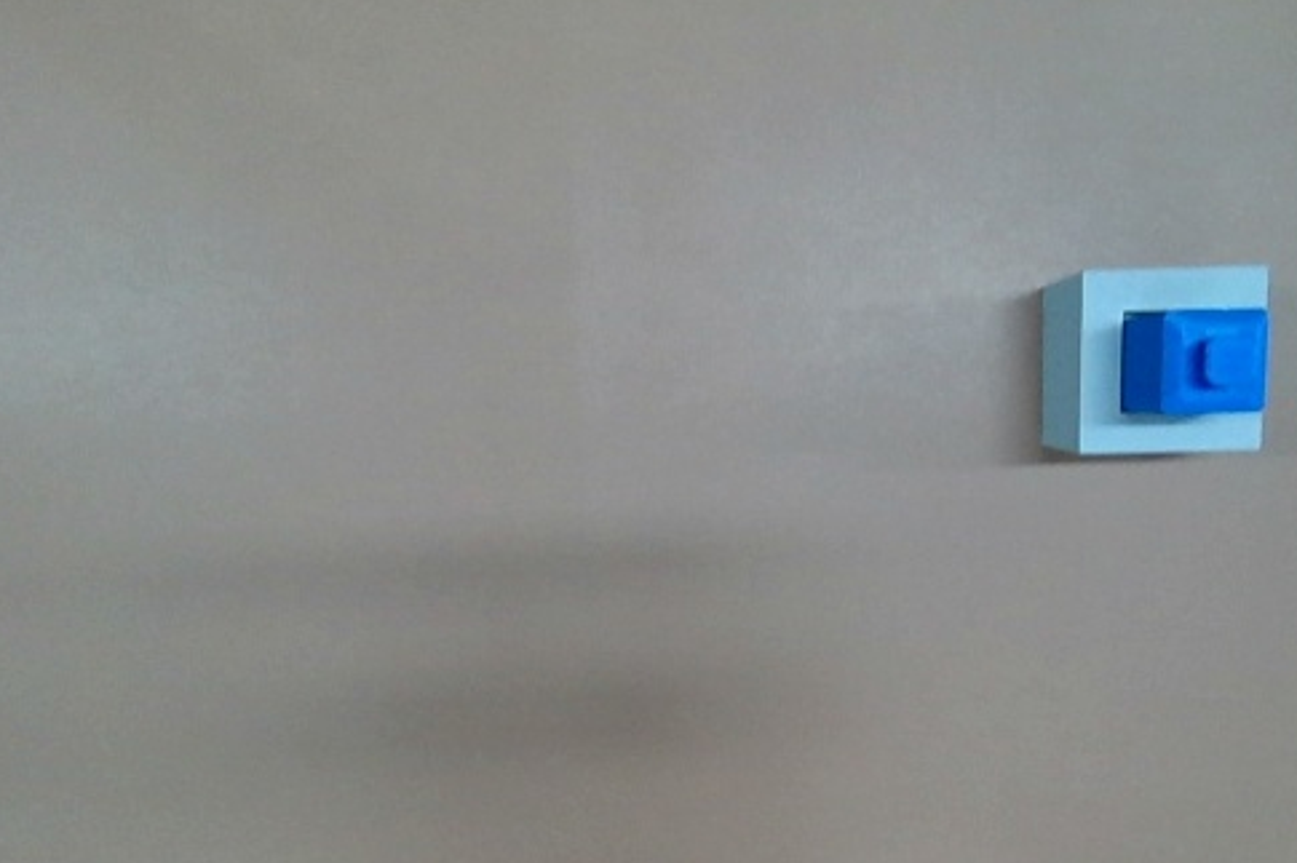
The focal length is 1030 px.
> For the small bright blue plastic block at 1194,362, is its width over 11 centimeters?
no
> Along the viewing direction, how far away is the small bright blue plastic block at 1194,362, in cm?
45.3
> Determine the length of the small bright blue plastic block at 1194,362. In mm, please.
68
